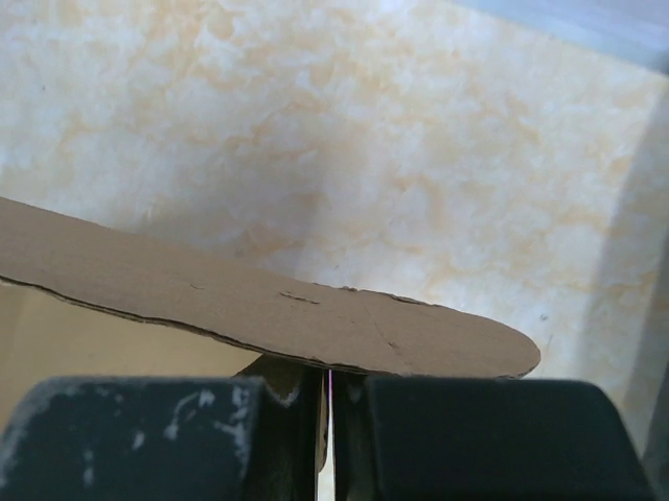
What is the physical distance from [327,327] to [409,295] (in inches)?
9.88

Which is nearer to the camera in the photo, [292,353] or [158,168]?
[292,353]

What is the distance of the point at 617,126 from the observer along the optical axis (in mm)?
334

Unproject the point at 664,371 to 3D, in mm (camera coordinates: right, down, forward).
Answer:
(278, 99, 341)

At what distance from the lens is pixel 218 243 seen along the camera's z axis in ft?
1.19

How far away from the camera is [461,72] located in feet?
1.11

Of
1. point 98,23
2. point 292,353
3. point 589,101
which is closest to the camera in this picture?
point 292,353

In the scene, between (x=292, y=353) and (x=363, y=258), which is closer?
(x=292, y=353)

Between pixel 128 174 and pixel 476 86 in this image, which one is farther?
pixel 128 174

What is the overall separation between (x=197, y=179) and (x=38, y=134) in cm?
15.4

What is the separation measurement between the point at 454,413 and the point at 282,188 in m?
0.34

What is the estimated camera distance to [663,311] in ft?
1.11

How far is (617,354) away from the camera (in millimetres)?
343

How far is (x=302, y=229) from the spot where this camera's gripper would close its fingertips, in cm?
21.2

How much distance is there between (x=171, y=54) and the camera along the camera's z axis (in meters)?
0.35

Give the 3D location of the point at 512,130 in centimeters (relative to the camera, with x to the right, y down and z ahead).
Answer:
(14.9, -10.3, 34.0)

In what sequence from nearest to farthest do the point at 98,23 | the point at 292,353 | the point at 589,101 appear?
the point at 292,353
the point at 589,101
the point at 98,23

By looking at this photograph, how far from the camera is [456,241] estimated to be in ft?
1.14

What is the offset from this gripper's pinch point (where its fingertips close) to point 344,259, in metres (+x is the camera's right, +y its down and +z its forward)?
(0.012, -0.015, 0.205)

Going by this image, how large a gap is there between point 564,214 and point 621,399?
0.543 feet

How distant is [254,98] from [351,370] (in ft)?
1.05

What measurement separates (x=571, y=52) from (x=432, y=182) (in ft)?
0.51

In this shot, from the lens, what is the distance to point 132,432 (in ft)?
0.10

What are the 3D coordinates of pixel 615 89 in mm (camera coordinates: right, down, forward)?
(230, -135, 332)

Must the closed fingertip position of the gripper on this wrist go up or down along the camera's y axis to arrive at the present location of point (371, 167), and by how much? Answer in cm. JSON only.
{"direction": "up", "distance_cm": 9.4}

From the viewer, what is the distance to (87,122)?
0.36 m

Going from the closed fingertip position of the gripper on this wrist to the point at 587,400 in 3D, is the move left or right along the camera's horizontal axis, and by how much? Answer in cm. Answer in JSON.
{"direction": "right", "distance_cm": 2.4}
